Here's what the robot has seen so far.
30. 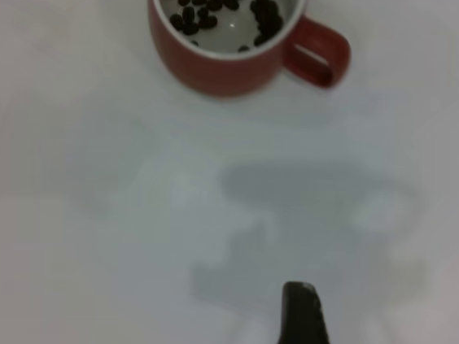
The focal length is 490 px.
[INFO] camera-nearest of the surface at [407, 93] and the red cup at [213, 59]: The red cup at [213, 59]
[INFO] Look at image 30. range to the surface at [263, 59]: 10.5 in
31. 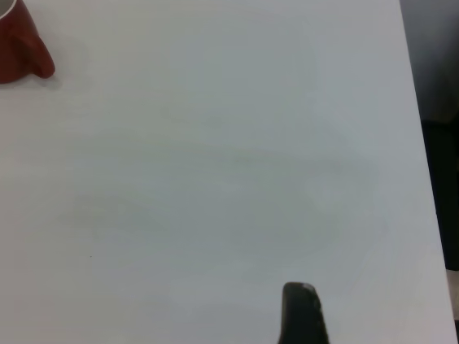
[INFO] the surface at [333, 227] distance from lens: 19.6 in
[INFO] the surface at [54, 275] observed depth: 18.0 in
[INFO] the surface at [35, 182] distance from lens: 19.7 in
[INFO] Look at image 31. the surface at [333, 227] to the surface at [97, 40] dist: 13.9 in
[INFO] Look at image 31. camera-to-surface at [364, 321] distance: 17.9 in
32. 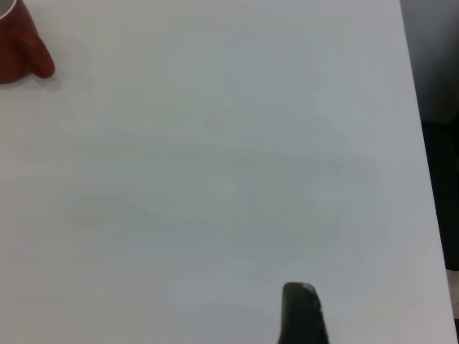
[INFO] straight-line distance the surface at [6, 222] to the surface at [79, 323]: 5.0 in
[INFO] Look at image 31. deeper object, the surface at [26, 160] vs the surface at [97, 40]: The surface at [97, 40]
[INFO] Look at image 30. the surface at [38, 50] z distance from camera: 13.2 in
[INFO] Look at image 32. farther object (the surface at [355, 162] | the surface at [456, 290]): The surface at [456, 290]
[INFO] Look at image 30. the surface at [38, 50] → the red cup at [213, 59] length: 5.7 in
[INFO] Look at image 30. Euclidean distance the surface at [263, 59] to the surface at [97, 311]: 7.7 in
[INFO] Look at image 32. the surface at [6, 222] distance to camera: 18.9 in
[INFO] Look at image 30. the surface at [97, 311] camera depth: 13.0 in
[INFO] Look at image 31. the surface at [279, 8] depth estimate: 25.4 in
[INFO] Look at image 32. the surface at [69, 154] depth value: 20.5 in
